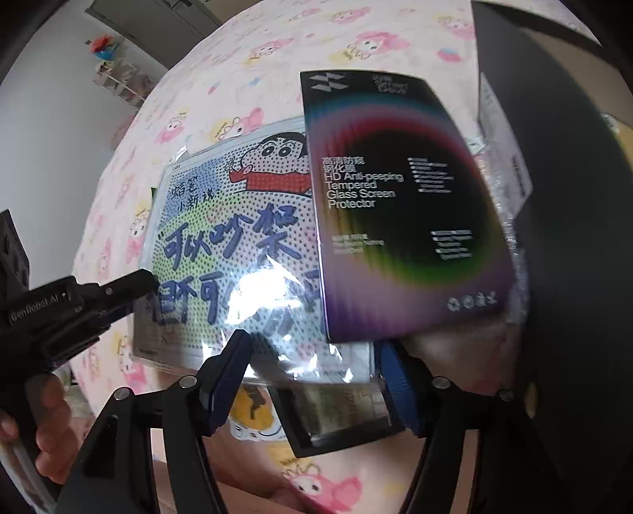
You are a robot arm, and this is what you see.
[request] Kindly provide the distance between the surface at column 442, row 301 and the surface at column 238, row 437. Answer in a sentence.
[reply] The real-world distance between the surface at column 442, row 301 and the surface at column 238, row 437 is approximately 17.2 cm.
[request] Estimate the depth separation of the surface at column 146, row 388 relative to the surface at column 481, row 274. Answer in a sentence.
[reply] Behind the surface at column 481, row 274, at a greater camera distance, sits the surface at column 146, row 388, by 11.4 cm.
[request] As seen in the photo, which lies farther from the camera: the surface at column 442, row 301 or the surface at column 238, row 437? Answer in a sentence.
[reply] As for the surface at column 442, row 301 and the surface at column 238, row 437, the farther away is the surface at column 238, row 437.
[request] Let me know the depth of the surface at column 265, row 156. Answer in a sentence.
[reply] The estimated depth of the surface at column 265, row 156 from the camera is 14.6 cm.
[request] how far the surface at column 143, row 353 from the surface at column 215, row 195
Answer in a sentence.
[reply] The segment joining the surface at column 143, row 353 and the surface at column 215, row 195 has a length of 12.9 cm.
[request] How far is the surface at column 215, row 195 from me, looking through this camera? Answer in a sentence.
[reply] In camera coordinates, the surface at column 215, row 195 has a depth of 15.1 cm.
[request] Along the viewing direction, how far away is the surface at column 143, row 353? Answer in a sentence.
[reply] The z-distance from the camera to the surface at column 143, row 353 is 14.4 cm.
